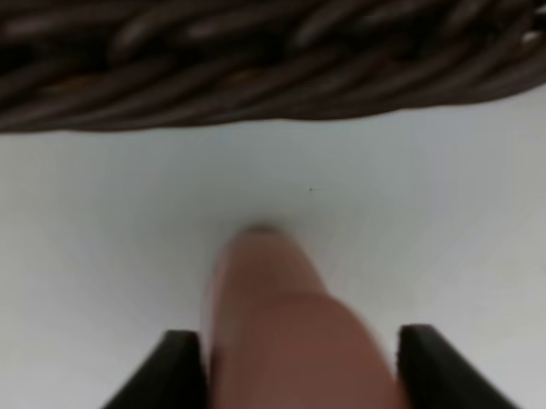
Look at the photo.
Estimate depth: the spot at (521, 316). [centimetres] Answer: Approximately 15.7 cm.
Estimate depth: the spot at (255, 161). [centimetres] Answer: Approximately 14.6 cm.
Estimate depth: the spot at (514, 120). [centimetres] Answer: Approximately 15.3 cm.
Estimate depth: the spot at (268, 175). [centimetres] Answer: Approximately 14.7 cm.
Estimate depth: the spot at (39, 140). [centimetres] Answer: Approximately 13.9 cm.
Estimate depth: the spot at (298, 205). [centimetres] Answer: Approximately 14.8 cm.
